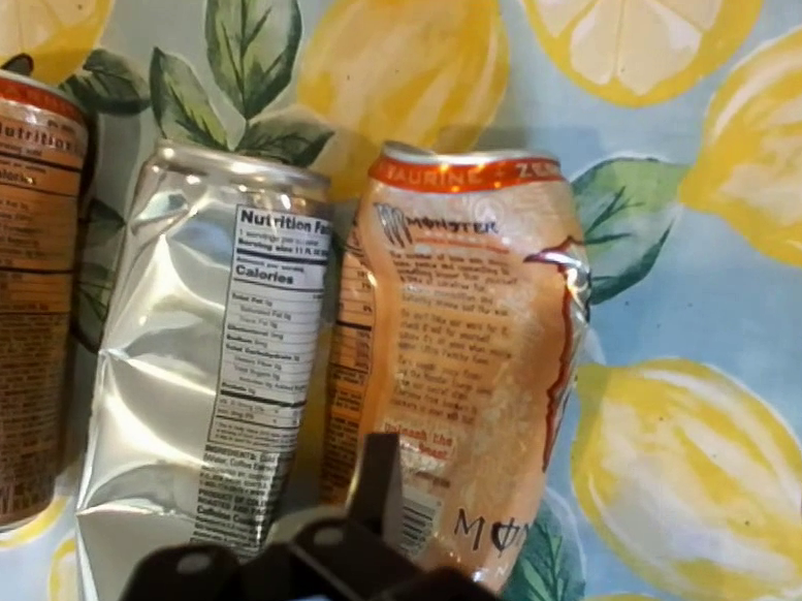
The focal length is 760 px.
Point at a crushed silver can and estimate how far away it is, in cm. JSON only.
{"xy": [212, 326], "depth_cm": 22.8}
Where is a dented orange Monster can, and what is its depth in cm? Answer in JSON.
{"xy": [464, 283], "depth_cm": 22.4}
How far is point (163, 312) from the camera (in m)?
0.227
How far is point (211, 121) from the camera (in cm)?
27.3
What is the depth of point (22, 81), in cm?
24.2
